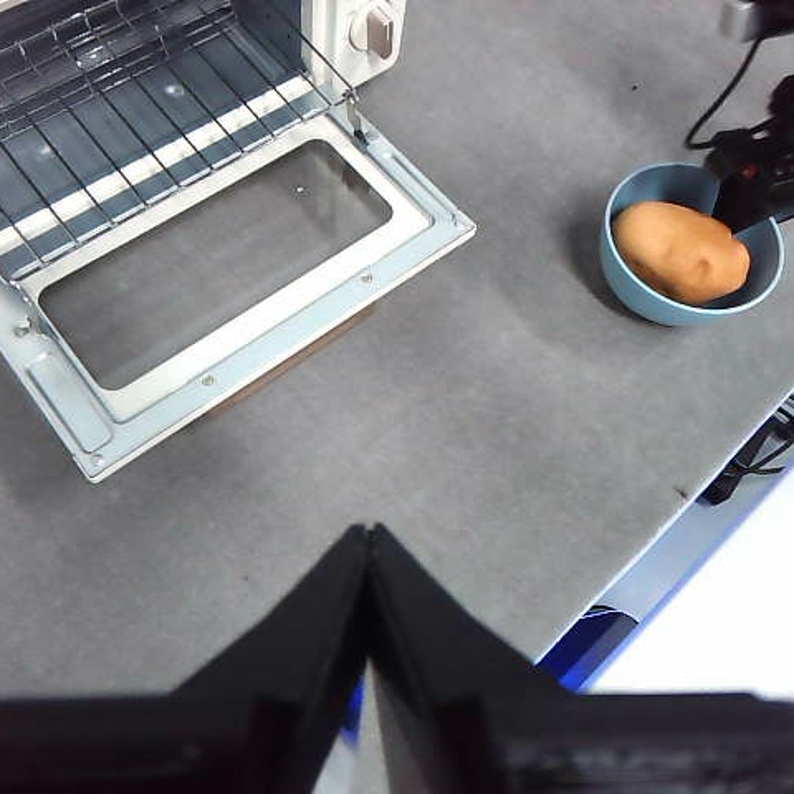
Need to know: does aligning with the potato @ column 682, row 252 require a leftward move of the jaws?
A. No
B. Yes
A

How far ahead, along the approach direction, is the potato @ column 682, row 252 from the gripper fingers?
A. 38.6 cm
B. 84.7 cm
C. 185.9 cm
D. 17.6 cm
A

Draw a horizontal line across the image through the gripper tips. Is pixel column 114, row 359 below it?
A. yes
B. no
B

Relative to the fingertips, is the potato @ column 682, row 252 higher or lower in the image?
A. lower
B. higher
B

